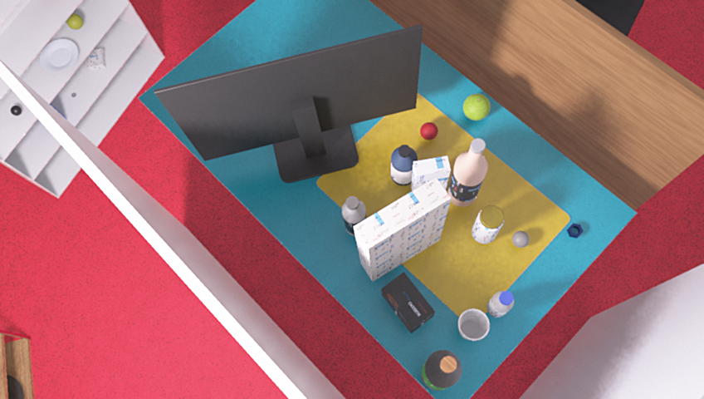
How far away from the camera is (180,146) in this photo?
8.776 feet

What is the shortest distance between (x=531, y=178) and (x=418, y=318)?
0.50m

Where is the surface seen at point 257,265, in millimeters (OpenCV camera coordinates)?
(-391, 274, 2468)

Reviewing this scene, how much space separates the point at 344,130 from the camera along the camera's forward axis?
64.47 inches

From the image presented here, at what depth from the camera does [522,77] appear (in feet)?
5.70

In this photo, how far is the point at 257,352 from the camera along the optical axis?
1.04m

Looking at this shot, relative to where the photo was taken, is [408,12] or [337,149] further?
[408,12]

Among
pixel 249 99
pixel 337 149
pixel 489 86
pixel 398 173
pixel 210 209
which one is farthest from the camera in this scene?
pixel 210 209

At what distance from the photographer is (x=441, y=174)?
1432mm

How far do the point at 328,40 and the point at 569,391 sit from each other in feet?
3.94

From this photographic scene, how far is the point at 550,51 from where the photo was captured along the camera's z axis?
155.4 cm

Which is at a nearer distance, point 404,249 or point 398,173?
point 404,249

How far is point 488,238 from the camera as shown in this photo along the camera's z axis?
1.47 m

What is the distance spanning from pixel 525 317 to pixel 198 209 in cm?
157.7

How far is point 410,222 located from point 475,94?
0.55m

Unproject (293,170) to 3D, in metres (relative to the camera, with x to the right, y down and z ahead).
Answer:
(-0.158, -0.077, 1.606)

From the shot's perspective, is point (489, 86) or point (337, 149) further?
point (489, 86)

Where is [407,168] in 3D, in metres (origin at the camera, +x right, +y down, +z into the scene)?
(0.137, -0.077, 1.477)

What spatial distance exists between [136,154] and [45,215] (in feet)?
1.54

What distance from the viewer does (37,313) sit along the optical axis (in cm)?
245.5

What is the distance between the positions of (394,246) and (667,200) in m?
1.67

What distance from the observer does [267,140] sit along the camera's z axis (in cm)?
151.9

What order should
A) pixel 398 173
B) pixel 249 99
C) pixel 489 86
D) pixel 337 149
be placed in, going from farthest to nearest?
1. pixel 489 86
2. pixel 337 149
3. pixel 398 173
4. pixel 249 99
